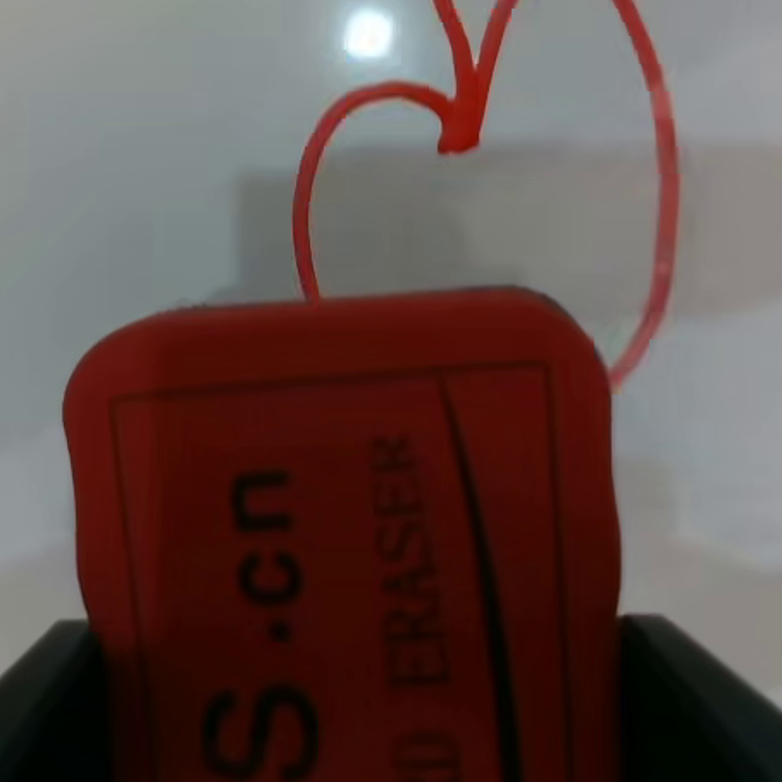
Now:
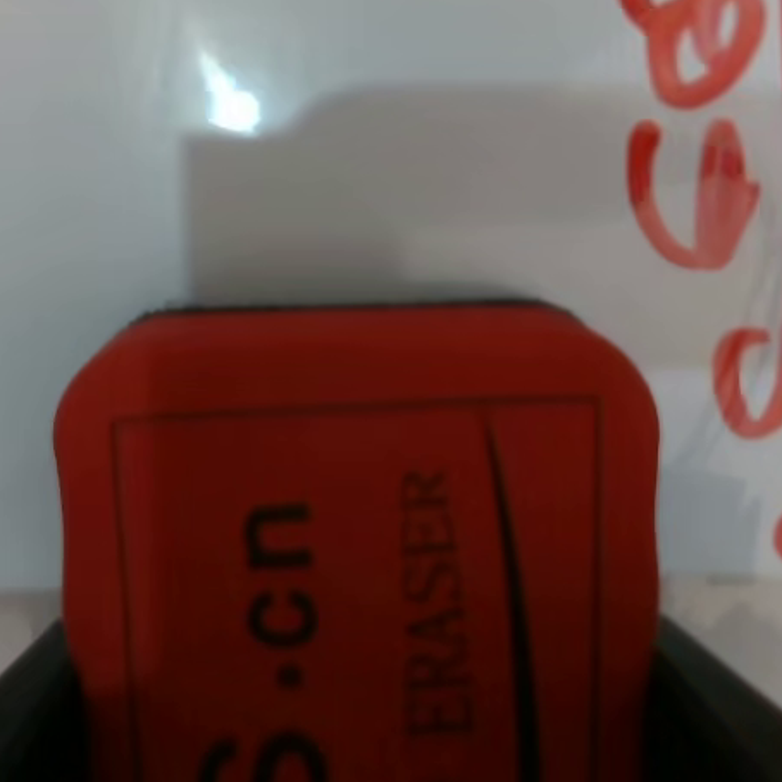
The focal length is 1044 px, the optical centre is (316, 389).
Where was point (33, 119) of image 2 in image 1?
out of view
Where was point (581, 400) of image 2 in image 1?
moved
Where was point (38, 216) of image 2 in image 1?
out of view
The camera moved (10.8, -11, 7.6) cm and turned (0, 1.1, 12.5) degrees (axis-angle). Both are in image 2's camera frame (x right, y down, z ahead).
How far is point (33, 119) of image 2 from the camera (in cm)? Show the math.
Same point in image 1: out of view, so can't triangulate
Depth ≈ 9.8 cm
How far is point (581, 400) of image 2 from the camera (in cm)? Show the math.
Same point in image 1: it moved, so can't triangulate
Depth ≈ 9.1 cm
